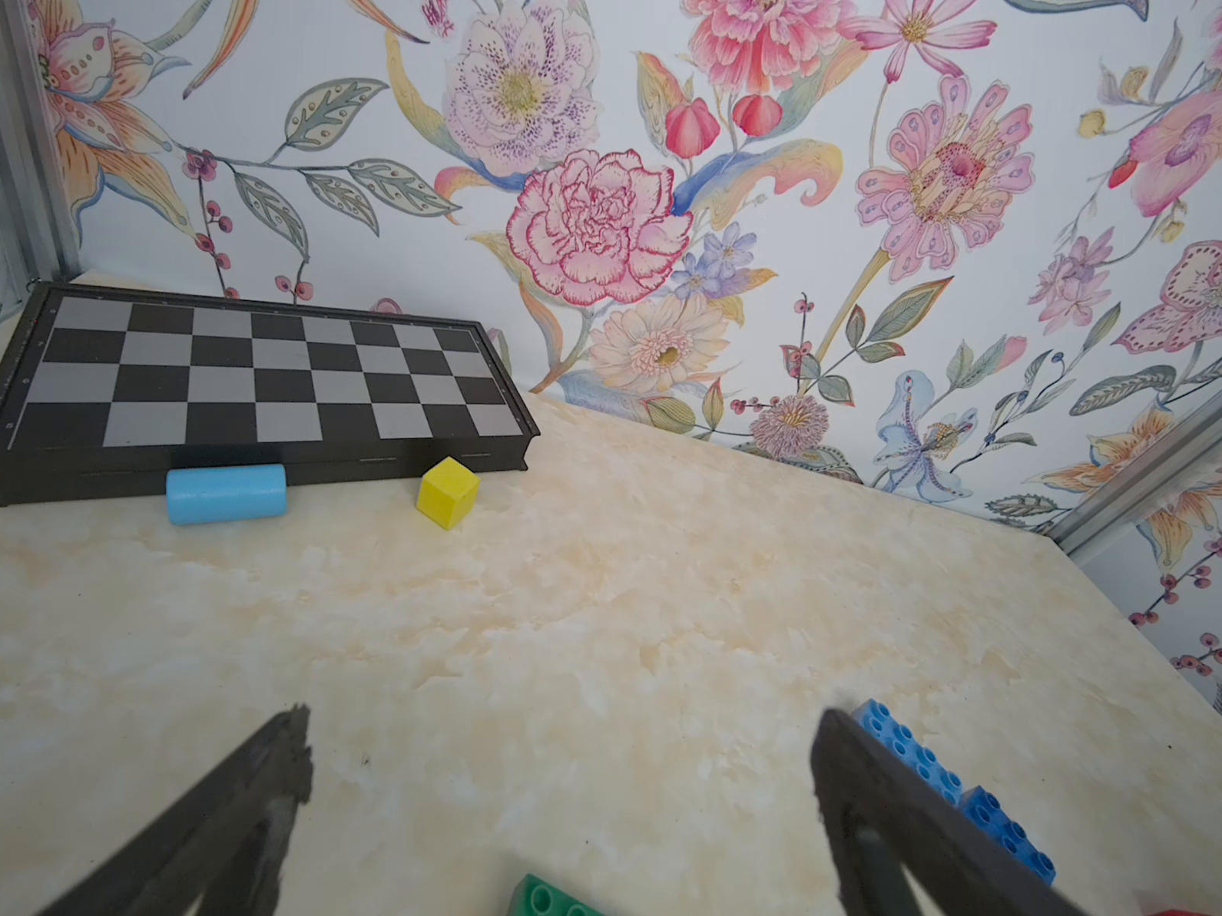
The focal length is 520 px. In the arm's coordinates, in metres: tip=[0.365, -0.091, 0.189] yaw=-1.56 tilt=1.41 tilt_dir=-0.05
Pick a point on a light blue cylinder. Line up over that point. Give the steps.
Light blue cylinder: pixel (226, 494)
Going straight down, the gripper lands: below the image
Offset right in the image ≈ -0.146 m
Offset up in the image ≈ 0.173 m
Image right, in the arm's axes = (cos(yaw), sin(yaw)) = (cos(-1.56), sin(-1.56)) = (0.011, -1.000)
Image up, in the arm's axes = (-sin(yaw), cos(yaw)) = (1.000, 0.011)
Move = offset right × image right + offset up × image up = -0.146 × (0.011, -1.000) + 0.173 × (1.000, 0.011) = (0.171, 0.148) m
Goal = tip + move = (0.365, -0.091) + (0.171, 0.148) = (0.536, 0.057) m
Distance to move = √(0.171² + 0.148²) = 0.226 m
Lined up already (within 0.02 m)? 0.226 ≥ 0.02, so no
